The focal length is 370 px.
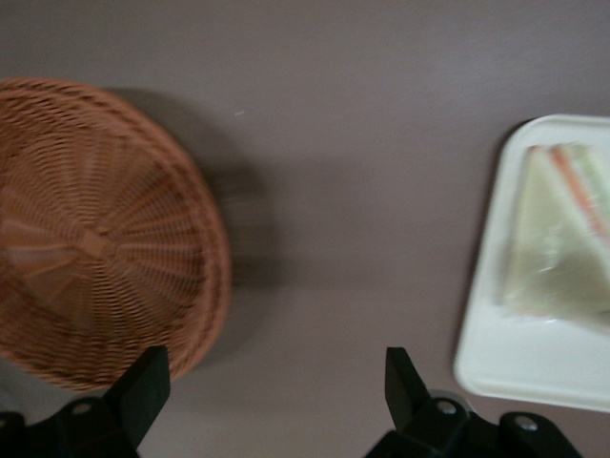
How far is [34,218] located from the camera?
14.15 inches

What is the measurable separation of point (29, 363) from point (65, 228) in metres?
0.141

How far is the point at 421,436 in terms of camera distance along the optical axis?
9.1 cm

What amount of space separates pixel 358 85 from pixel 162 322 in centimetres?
29.6

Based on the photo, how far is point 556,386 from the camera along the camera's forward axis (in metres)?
0.361

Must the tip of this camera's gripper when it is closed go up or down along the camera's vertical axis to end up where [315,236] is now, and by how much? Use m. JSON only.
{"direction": "up", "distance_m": 0.050}

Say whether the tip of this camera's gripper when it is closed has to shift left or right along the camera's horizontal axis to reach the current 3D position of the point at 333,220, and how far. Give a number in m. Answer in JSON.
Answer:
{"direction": "right", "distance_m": 0.036}

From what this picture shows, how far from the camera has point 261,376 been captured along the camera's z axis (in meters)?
0.403

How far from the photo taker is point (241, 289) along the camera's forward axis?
37.3 centimetres

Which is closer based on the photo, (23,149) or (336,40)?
(336,40)

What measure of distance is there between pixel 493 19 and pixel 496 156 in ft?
0.343

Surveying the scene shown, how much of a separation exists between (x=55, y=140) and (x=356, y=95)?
0.891 ft

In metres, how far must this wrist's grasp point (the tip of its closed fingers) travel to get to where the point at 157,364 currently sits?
0.051

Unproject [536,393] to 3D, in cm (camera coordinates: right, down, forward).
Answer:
(22.6, 15.8, 36.4)

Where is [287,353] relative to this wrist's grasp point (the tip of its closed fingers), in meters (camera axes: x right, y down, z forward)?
(-0.009, 0.074, 0.227)

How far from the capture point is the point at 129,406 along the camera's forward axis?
0.115m

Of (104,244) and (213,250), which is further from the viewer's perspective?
(104,244)

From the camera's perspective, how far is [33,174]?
345 millimetres

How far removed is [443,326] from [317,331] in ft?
0.407

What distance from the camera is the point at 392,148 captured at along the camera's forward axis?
12.48 inches

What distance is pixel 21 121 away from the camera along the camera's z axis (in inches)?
12.26

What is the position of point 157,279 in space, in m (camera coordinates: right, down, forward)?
(-0.148, 0.044, 0.363)

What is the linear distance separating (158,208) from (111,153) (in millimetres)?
63

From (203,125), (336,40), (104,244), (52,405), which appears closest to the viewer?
(336,40)

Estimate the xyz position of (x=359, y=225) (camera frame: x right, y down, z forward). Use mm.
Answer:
(48, -8, 340)

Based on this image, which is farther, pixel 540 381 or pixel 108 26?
pixel 540 381

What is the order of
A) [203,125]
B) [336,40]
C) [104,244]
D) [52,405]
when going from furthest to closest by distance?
[52,405] > [104,244] > [203,125] > [336,40]
